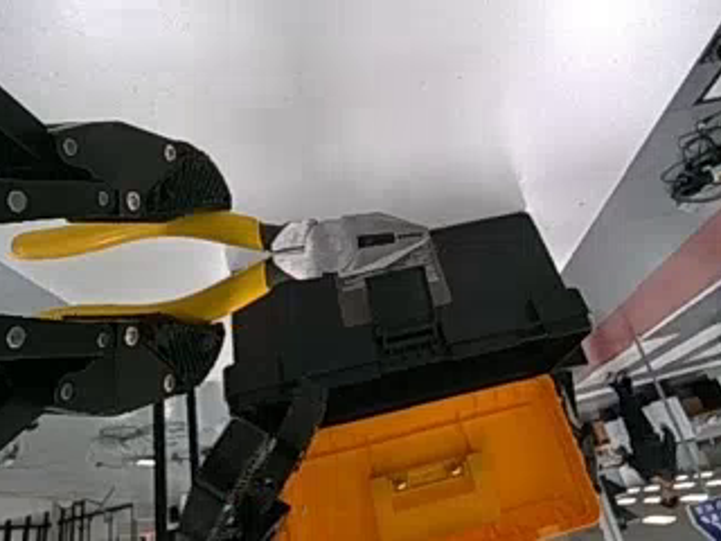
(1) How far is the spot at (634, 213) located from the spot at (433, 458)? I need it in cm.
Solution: I'd say 212.8 centimeters.
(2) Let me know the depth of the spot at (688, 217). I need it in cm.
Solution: Estimated at 245.3 centimeters.
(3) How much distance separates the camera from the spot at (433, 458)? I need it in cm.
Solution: Depth: 61.5 centimeters.
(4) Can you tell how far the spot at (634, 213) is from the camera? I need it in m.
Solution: I'd say 2.278 meters.
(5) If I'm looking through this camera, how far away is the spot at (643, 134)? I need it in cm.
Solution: Approximately 44.7 centimeters.
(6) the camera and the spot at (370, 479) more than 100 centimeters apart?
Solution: no
